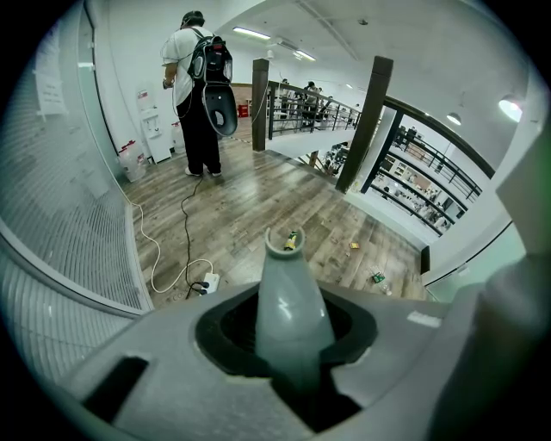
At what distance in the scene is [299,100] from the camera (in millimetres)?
2537

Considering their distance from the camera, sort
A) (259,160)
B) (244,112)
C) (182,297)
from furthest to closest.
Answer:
1. (244,112)
2. (259,160)
3. (182,297)

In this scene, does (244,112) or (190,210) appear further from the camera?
(244,112)

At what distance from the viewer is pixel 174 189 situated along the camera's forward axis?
1.249 metres

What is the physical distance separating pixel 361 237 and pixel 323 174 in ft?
3.336

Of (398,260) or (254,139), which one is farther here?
(254,139)

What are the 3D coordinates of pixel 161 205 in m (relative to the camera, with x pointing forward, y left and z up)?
(1.076, 1.230, 0.138)

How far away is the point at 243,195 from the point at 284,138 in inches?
75.20

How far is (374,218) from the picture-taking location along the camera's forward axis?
3.897 feet

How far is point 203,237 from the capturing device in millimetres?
898

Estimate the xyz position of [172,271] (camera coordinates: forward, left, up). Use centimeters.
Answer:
(69.3, 71.9, -35.6)

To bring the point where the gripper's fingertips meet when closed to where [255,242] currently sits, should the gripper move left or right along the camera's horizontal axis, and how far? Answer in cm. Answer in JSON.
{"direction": "left", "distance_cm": 18.4}

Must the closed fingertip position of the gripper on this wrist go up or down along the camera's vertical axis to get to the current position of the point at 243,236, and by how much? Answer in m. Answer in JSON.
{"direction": "down", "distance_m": 0.078}

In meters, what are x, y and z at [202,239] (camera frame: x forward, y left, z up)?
(0.886, 0.577, -0.152)

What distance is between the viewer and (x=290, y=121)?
314.1 cm

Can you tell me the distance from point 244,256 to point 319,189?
1.078 m

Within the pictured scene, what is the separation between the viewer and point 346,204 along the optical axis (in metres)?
1.288

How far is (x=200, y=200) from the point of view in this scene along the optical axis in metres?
1.159

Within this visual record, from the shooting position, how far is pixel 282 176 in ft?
5.078

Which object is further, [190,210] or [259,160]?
[259,160]

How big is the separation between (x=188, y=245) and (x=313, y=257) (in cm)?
91.6

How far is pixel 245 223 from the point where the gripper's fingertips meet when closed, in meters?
0.951

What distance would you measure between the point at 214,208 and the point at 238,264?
596mm

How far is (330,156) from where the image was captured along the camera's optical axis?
431.7 cm

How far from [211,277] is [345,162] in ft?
4.980

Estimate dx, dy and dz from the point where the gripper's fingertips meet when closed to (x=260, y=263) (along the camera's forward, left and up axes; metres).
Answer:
(0.702, 0.134, -0.234)

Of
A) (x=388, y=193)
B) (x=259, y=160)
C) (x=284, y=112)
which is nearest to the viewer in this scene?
(x=388, y=193)
